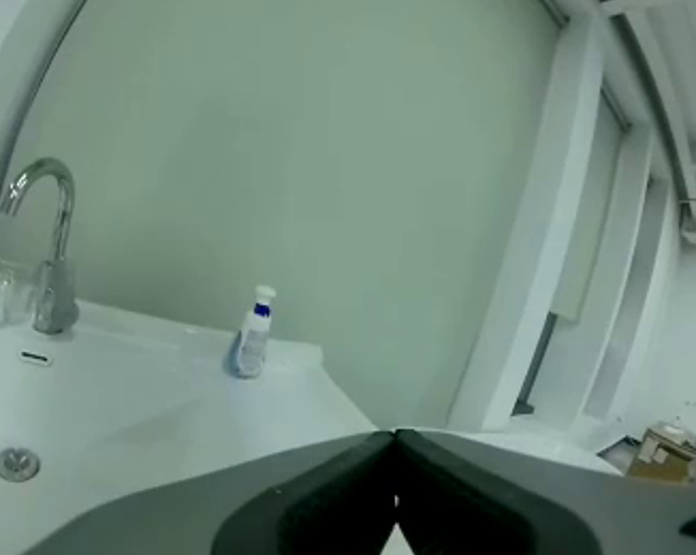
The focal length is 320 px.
Q: How far does the camera sit from pixel <669, 308> (cm)? Answer in JSON.
A: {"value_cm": 225.2}
Q: dist pixel <489, 293> to pixel <413, 3> (cm)? Answer in JSON.
A: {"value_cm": 101.0}
Q: Pixel <489, 293> — depth (cm)? Answer in JSON.
A: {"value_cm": 113.4}
Q: depth check: pixel <413, 3> beyond pixel <507, 148>? Answer in JSON.
A: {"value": false}
Q: From this vantage point, how far off is pixel <494, 387> (cm)? Answer in JSON.
A: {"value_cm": 105.5}
Q: What distance is there between pixel <671, 265> and pixel <494, 387> (cm)? Answer in JSON.
A: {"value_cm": 272.0}
Q: Tell me if pixel <671, 265> is farther away than pixel <532, 331>. Answer in JSON.
A: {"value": true}
